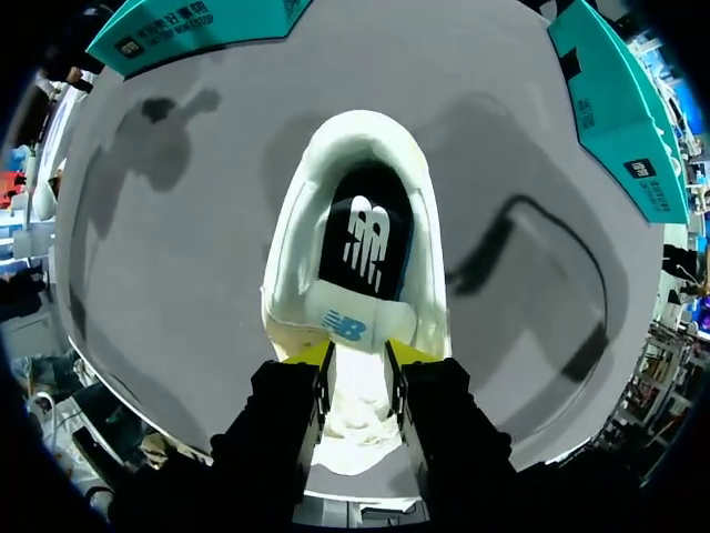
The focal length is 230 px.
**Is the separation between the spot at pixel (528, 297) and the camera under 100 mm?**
No

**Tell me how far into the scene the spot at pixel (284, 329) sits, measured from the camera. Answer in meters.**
Its depth is about 0.111 m.

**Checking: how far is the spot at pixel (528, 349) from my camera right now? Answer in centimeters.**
Depth: 20.8 cm.

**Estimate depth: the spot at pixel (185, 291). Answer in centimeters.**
19.6 cm or so.

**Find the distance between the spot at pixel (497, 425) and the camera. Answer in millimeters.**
About 218 mm from the camera.

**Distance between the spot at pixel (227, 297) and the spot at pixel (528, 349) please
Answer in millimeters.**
About 331 mm.

